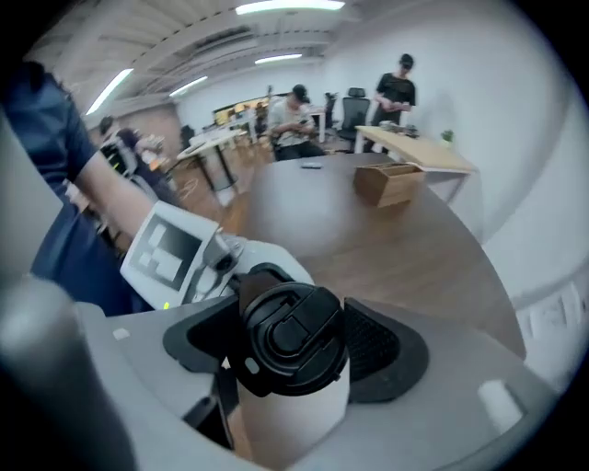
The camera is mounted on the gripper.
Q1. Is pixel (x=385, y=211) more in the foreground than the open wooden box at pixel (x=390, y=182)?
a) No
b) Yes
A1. a

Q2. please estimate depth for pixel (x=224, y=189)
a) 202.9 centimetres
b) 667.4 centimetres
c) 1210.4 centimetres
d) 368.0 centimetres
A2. a

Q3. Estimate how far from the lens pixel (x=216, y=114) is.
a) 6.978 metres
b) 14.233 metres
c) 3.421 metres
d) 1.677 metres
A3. c

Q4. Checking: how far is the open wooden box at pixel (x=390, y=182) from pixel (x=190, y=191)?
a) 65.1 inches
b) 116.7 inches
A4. b

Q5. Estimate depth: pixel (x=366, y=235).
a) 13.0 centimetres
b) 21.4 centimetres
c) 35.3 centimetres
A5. c

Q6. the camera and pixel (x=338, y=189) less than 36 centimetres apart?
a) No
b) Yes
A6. a

